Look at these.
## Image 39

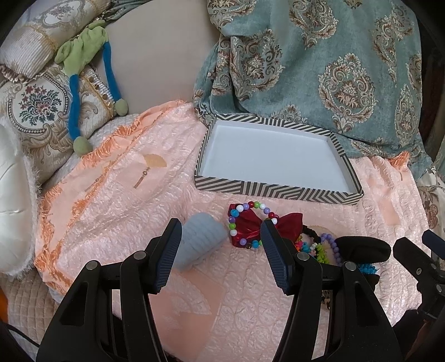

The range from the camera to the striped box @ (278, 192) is 0.28m.
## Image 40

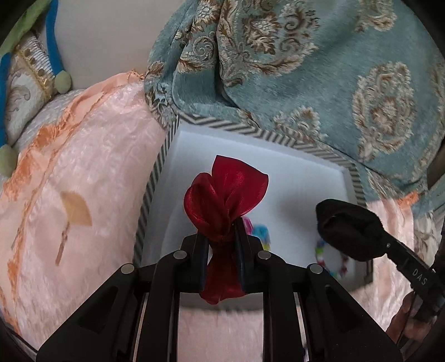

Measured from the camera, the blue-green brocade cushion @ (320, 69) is 0.21m away.
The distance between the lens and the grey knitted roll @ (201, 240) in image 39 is 0.20m.
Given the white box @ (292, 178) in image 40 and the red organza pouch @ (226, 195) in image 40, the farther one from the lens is the white box.
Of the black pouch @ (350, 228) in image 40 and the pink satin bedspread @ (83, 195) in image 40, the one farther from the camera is the pink satin bedspread.
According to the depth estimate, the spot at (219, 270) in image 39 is 0.20m from the camera.
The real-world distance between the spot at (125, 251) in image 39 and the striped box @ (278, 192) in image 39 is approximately 0.25m.
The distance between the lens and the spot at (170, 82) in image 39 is 0.53m.
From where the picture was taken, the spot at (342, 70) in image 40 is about 0.19m away.
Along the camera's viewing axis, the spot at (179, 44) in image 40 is 0.20m out.
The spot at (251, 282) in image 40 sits 0.07m from the camera.
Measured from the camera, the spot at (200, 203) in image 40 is 0.10m away.
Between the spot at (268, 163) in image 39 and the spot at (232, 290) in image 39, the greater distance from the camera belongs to the spot at (268, 163) in image 39.
